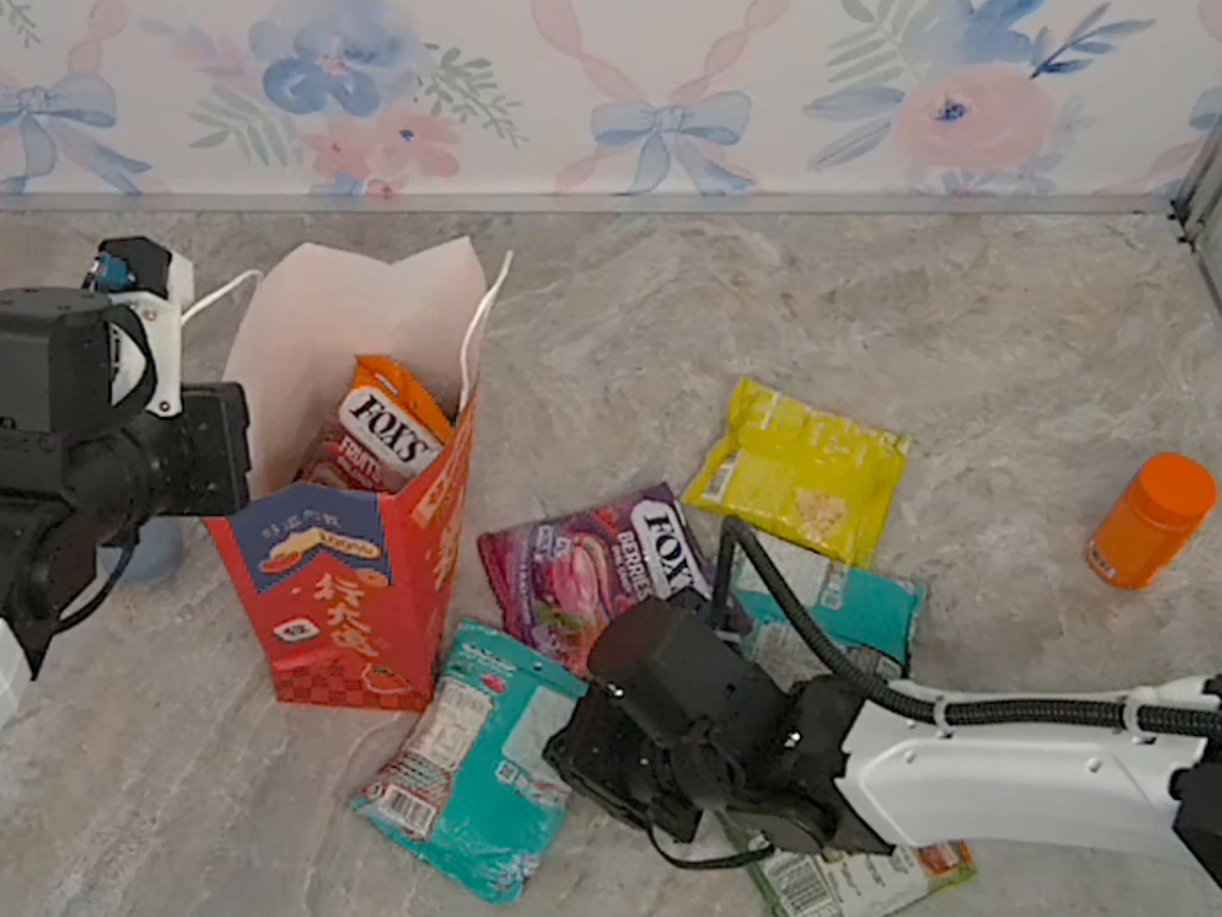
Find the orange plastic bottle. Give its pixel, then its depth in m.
(1164, 501), 0.915 m
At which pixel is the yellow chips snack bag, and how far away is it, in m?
(783, 469), 1.009 m
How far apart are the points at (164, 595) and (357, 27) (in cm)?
49.5
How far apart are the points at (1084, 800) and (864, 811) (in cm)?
11.9
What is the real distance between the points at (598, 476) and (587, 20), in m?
0.38
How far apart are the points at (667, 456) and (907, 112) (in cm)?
40.4
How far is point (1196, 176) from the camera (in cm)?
123.3
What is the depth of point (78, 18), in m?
1.12
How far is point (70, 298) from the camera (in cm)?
60.9
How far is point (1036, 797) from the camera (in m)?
0.55
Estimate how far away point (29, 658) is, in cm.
53.2
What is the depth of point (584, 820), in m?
0.87
